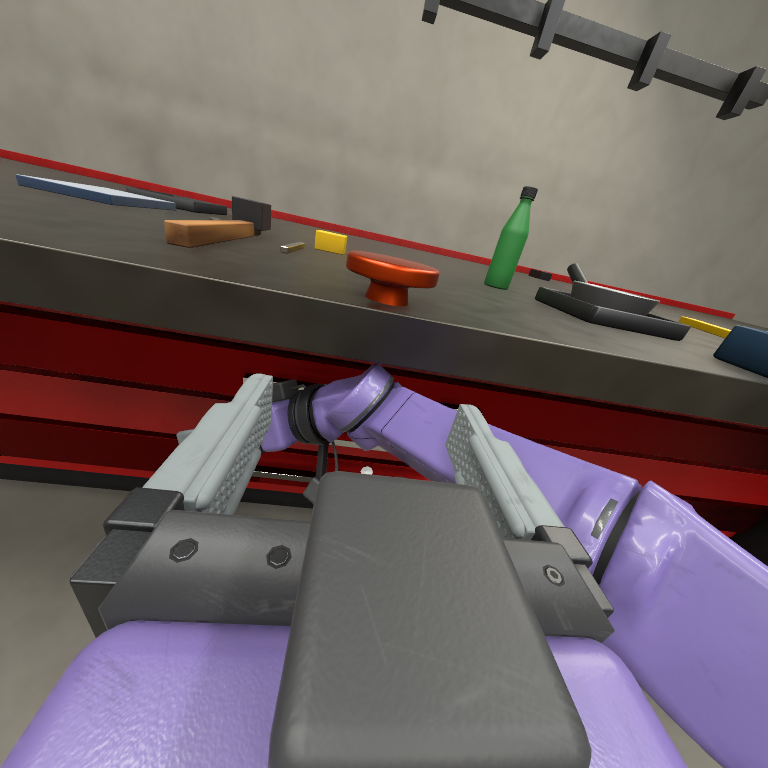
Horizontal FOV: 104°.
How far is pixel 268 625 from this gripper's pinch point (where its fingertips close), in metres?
0.11

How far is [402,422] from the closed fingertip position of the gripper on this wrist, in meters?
0.09

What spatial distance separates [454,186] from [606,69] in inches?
52.39

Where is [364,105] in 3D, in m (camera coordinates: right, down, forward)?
(-0.151, -2.158, 2.318)

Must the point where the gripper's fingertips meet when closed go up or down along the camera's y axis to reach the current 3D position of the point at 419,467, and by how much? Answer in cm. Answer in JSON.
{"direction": "down", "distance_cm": 5.0}

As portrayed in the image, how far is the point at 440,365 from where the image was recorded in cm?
28.6

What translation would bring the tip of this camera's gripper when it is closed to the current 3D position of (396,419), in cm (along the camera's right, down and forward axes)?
(2.0, 1.4, 9.0)

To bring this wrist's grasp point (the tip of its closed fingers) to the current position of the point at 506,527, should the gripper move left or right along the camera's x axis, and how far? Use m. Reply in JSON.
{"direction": "right", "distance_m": 0.051}

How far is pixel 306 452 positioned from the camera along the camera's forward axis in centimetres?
100.4

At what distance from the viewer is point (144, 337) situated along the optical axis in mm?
786

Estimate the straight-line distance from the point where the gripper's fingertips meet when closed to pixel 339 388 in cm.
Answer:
16.3

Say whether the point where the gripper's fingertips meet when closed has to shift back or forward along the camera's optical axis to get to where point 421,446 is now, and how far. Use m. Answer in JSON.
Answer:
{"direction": "forward", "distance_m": 0.060}

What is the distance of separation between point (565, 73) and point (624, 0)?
500 mm

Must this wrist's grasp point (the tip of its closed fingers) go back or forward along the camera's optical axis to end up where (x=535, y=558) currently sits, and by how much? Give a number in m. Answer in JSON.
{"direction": "back", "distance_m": 0.086}

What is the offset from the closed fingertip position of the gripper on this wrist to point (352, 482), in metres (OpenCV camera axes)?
(0.004, 0.002, -0.105)

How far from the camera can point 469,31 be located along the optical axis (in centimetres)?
215.9

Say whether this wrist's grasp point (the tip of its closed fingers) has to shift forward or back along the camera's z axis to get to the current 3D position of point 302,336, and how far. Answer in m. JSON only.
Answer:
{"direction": "forward", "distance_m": 0.108}

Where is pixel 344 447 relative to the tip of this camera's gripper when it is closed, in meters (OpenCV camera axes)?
(-0.121, 0.195, 0.830)

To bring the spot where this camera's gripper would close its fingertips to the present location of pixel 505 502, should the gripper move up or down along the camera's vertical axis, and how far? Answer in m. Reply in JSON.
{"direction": "down", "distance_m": 0.025}

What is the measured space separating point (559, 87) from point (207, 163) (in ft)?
9.35
